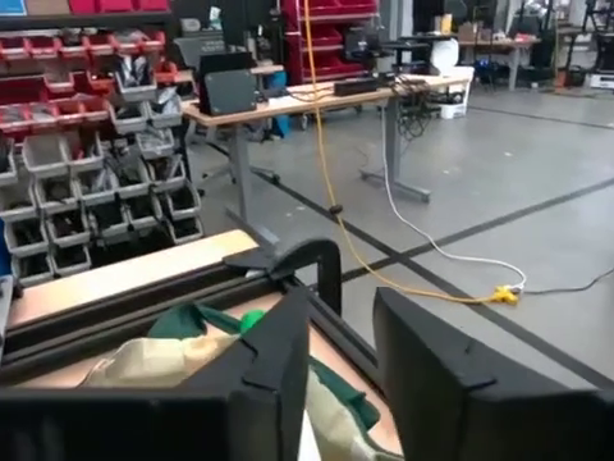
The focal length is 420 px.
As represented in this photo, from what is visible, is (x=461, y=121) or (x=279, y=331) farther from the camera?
(x=461, y=121)

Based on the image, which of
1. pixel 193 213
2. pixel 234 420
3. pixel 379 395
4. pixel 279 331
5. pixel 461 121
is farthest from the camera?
pixel 461 121

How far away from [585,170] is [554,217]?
0.98 m

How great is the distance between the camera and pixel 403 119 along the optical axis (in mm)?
2854

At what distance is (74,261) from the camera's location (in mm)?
1884

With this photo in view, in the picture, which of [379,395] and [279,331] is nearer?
[279,331]

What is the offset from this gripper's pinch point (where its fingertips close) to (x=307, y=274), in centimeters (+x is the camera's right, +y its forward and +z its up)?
(-0.8, 41.0, -3.7)

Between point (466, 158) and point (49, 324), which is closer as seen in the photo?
point (49, 324)

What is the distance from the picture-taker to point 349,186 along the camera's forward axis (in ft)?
10.51

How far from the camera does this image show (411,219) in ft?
8.55

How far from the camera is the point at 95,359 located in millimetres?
398

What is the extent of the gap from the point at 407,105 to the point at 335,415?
285.7 cm

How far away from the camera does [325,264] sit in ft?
1.67

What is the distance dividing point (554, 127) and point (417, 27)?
6.099 feet

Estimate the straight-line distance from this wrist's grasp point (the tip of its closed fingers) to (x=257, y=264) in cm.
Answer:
40.0

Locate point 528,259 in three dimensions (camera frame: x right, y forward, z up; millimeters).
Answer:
(1135, 2121, -148)

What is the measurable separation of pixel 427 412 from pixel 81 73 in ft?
6.72

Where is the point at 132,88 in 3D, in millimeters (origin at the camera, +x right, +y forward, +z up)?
(-753, 1752, 608)

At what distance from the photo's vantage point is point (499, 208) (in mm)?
2678

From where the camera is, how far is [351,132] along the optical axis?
4.64m

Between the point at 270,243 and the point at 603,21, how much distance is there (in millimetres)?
5409

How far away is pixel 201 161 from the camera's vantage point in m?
3.63

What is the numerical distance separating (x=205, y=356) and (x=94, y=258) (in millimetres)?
2014

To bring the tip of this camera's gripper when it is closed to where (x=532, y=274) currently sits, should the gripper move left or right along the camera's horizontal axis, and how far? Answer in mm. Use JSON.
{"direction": "right", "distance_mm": 1082}

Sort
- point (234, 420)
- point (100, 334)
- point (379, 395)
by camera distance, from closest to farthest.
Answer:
point (234, 420) < point (379, 395) < point (100, 334)

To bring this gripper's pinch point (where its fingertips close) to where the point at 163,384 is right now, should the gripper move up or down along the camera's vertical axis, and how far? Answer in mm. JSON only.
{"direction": "down", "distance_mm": 58}

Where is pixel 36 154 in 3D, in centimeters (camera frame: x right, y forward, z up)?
(-114.0, 170.0, 32.0)
